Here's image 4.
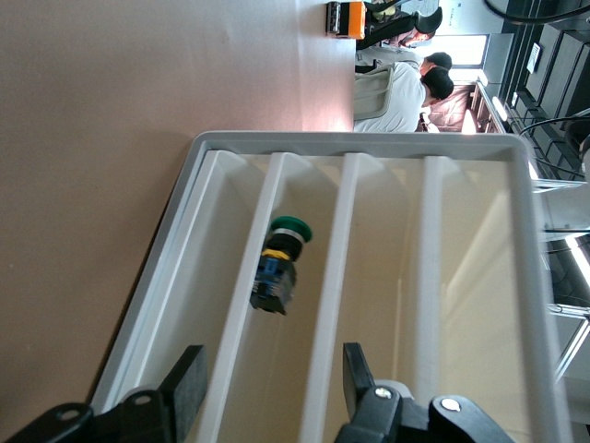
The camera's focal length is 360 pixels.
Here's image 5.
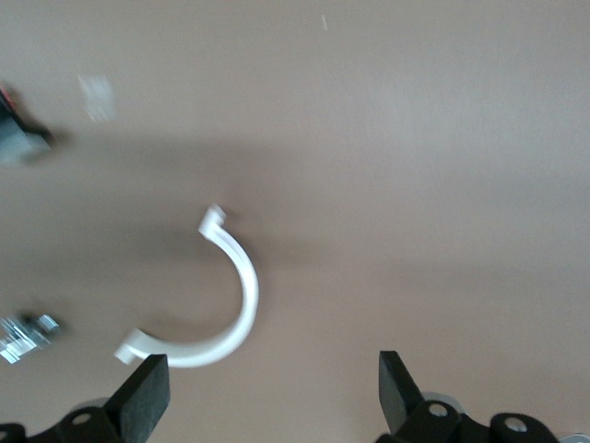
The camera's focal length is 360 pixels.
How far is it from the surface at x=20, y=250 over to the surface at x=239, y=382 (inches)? 10.6 inches
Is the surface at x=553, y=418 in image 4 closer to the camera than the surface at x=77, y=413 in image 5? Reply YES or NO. NO
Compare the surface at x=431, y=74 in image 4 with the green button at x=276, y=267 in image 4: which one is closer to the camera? the green button at x=276, y=267 in image 4
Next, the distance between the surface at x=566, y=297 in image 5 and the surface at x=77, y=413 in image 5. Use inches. 17.8 inches
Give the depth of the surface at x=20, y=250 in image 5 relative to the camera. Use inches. 14.3 inches
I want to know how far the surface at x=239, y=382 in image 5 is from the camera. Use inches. 16.0 inches
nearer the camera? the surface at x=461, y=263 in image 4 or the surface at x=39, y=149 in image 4 the surface at x=39, y=149 in image 4
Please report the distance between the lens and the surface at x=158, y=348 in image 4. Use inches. 10.4 inches
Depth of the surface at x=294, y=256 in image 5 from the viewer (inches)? 14.5 inches
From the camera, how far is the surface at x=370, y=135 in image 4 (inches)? 11.8 inches
